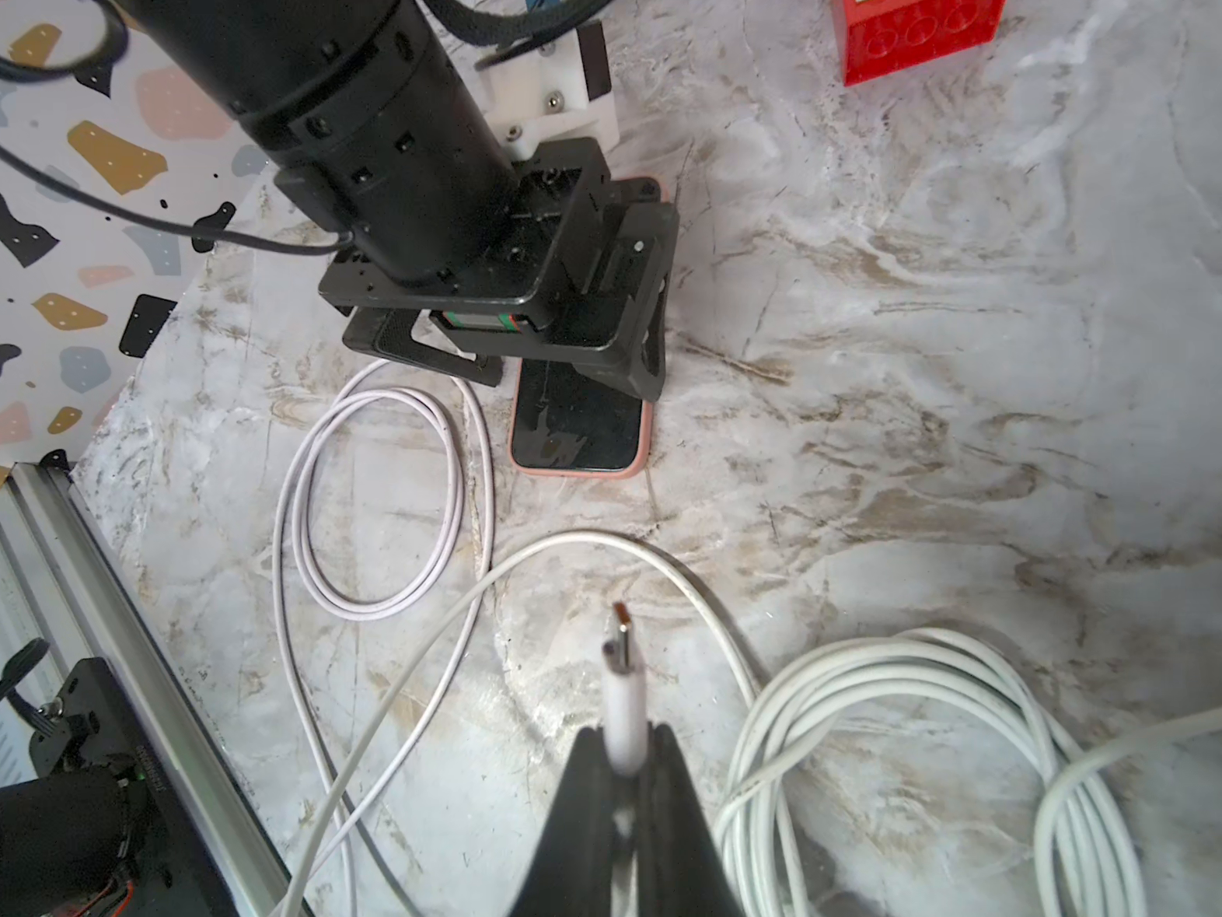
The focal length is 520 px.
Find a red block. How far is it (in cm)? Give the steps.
Location: (899, 28)
Endpoints: (837, 38), (992, 38)
Apparent size = 992 − 837 = 155 px
Actual size ≈ 7.2 cm
Depth = focal length × actual size ÷ apparent size = 520 × 7.2 ÷ 155 = 24.2 cm
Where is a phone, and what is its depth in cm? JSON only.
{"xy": [584, 427], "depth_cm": 25.0}
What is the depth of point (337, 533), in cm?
30.5
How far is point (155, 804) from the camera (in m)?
0.294
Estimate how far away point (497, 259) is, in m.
0.168
